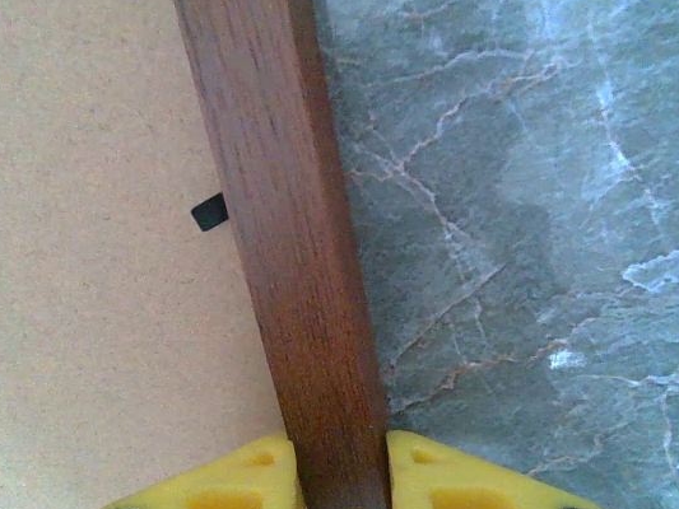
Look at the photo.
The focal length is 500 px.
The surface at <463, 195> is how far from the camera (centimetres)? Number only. 8
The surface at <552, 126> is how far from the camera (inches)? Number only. 3
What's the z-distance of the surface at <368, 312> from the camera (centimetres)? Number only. 9
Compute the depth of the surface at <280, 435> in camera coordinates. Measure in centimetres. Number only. 9
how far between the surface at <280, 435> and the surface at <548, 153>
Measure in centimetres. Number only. 6
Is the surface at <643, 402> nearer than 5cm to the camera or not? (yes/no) No
